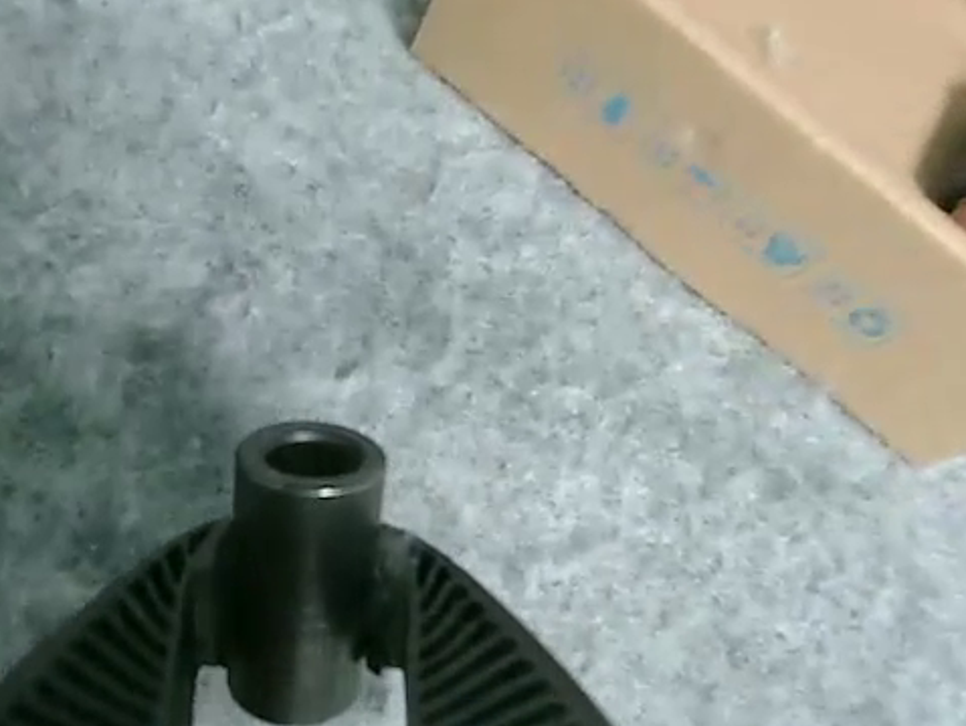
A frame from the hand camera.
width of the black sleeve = 2 centimetres
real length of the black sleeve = 4 centimetres
